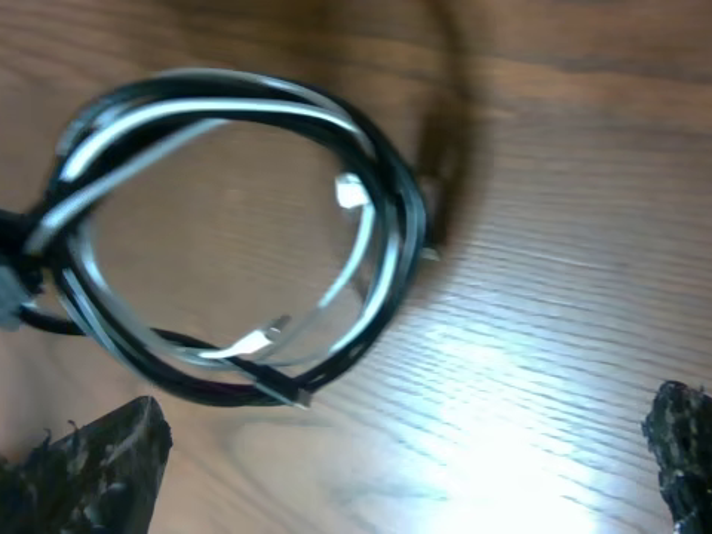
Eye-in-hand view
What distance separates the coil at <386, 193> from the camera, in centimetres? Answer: 17.6 centimetres from the camera.
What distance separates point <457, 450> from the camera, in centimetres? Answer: 24.3 centimetres from the camera.
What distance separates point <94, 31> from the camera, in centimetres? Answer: 33.7 centimetres from the camera.
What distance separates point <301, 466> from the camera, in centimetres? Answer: 30.2 centimetres from the camera.
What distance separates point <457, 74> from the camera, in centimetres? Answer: 21.2 centimetres from the camera.
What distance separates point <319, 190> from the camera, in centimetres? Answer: 26.1 centimetres from the camera.
